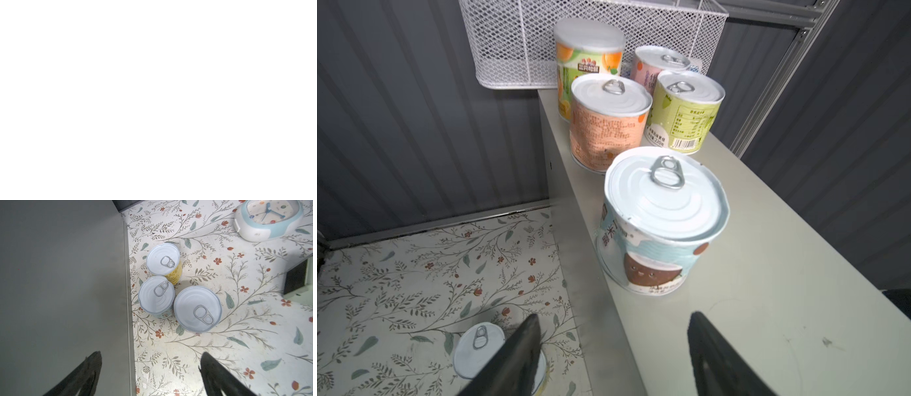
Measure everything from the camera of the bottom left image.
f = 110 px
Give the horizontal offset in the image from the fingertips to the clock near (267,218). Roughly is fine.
Right: 24cm
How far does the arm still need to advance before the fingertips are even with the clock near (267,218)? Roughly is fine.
20cm
